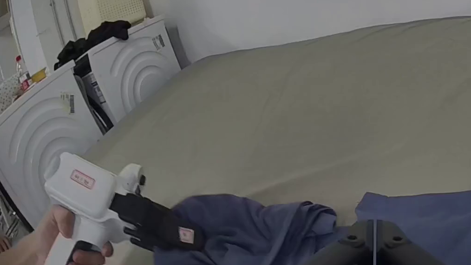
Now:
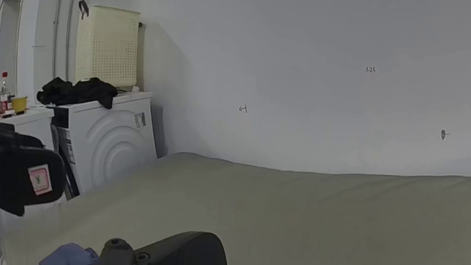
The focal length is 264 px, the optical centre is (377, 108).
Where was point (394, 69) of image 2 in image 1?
out of view
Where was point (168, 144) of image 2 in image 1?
[189, 54]
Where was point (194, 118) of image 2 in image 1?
[209, 22]
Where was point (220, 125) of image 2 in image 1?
[236, 18]
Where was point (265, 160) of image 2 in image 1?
[286, 37]
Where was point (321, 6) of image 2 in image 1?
out of view
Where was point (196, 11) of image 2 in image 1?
out of view
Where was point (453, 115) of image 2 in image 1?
out of view
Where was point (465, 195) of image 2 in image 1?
out of view
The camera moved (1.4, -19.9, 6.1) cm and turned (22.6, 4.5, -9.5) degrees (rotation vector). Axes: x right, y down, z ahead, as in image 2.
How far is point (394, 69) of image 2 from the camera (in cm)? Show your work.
Match in image 1: out of view, so can't triangulate
Depth by eye ≈ 115.6 cm
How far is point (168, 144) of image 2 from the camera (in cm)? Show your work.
Match in image 1: (189, 54)
Lens distortion: too large to triangulate
Depth by eye ≈ 128.3 cm
